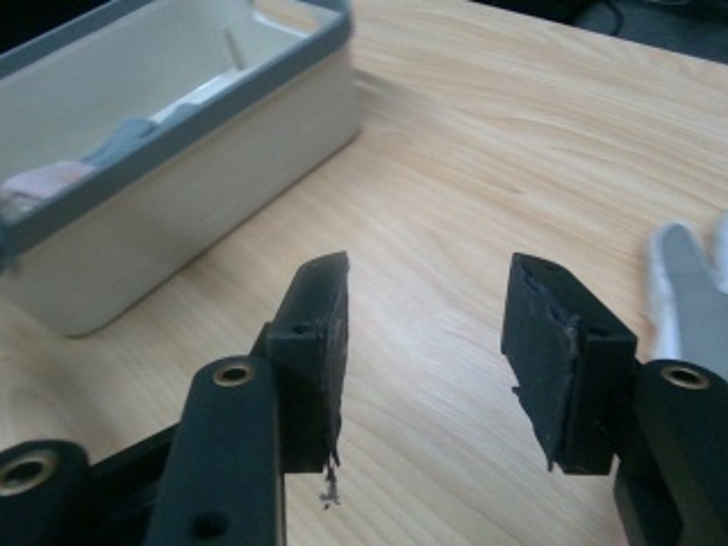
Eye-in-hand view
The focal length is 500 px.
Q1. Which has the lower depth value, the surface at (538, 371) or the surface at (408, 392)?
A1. the surface at (538, 371)

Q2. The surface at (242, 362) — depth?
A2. 7.1 centimeters

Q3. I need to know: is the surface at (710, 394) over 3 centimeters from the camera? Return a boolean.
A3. true

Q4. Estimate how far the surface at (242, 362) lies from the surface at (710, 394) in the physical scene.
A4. 6.3 centimeters

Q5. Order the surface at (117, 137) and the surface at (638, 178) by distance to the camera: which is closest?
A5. the surface at (638, 178)

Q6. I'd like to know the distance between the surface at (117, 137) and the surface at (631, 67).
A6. 38.5 centimeters

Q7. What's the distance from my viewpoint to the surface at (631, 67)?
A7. 36.2 centimeters

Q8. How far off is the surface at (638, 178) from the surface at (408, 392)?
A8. 19.3 centimeters

